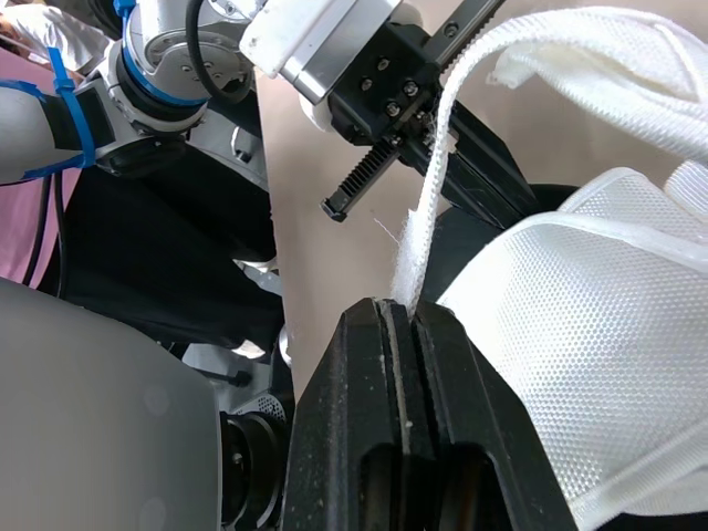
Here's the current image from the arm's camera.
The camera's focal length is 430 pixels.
Tell me the distance between the white strap at <426, 249> and the surface at <516, 315>. Reply in plain English.
As the crow flies, the white strap at <426, 249> to the surface at <516, 315> is 5.4 centimetres.
From where this photo was taken, how far away is the surface at <591, 271>? Reply in plain English.
The surface at <591, 271> lies at roughly 12.8 centimetres from the camera.
What's the depth of the surface at <270, 441> in this frame? Reply in plain English.
The range from the camera to the surface at <270, 441> is 35.6 centimetres.
Does the gap between the lens and the white strap at <426, 249> exceed 4 centimetres? Write 1 for yes and 0 for no.
1
So how far away from us is the surface at <170, 69> in this picture? Reply in plain English.
The camera sees the surface at <170, 69> at a depth of 23.2 centimetres.
